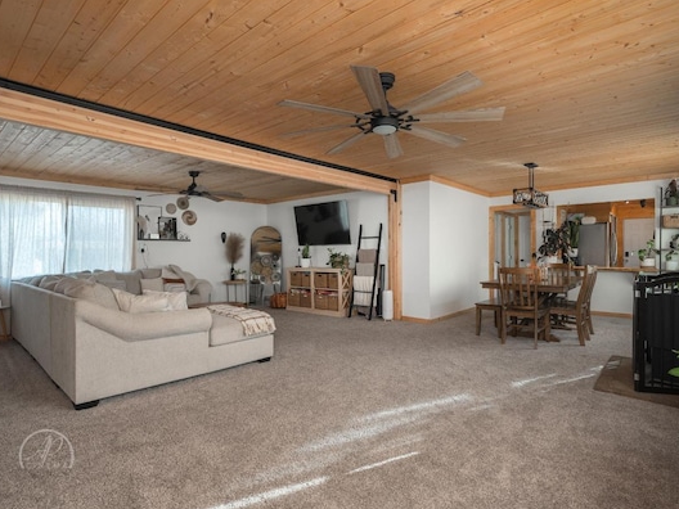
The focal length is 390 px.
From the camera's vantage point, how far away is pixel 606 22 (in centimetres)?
210

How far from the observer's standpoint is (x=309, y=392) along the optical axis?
10.9 feet

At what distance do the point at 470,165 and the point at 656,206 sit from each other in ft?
11.2

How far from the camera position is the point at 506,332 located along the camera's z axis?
498 cm

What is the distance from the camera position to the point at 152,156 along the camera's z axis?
509 cm

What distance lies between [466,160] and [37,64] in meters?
4.58

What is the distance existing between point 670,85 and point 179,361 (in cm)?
463

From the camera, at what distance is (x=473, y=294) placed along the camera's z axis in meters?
7.82

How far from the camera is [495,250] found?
833 centimetres

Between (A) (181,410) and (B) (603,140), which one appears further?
(B) (603,140)

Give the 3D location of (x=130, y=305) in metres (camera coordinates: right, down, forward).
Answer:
(-1.88, 0.46, 3.59)

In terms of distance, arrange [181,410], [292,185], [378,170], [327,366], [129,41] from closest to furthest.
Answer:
[129,41] → [181,410] → [327,366] → [378,170] → [292,185]

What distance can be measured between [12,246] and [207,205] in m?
3.35

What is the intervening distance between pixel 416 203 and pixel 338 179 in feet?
5.13

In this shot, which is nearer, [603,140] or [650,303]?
[650,303]

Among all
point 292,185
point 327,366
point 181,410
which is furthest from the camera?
point 292,185

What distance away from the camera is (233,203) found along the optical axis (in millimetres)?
8867

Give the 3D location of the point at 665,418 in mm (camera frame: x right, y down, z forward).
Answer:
(2308, 1159, 2687)

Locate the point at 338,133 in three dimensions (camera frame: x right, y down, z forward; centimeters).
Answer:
(0, -128, 411)

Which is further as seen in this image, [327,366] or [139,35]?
[327,366]

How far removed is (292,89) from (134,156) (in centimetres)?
306

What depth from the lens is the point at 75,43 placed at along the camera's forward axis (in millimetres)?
2400

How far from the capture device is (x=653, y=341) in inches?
124
